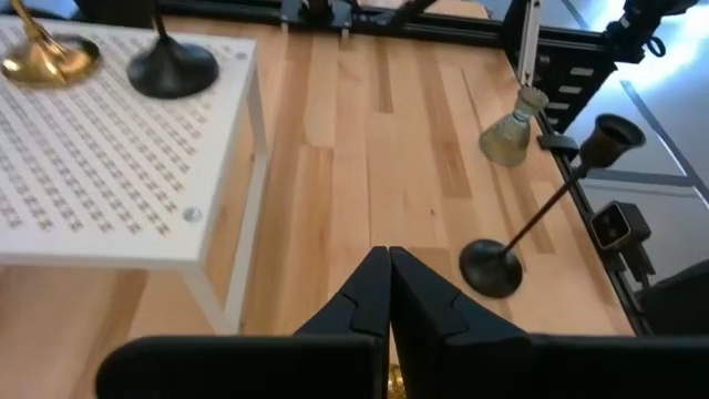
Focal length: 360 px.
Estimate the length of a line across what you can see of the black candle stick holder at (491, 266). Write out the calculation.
Real size: about 20.9 cm
Edge pixels: (472, 287), (634, 125)
Size in the image = sqrt((634 - 472)^2 + (287 - 125)^2) = 229 px
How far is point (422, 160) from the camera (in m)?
0.50
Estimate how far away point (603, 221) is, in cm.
42.2
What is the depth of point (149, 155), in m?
0.24
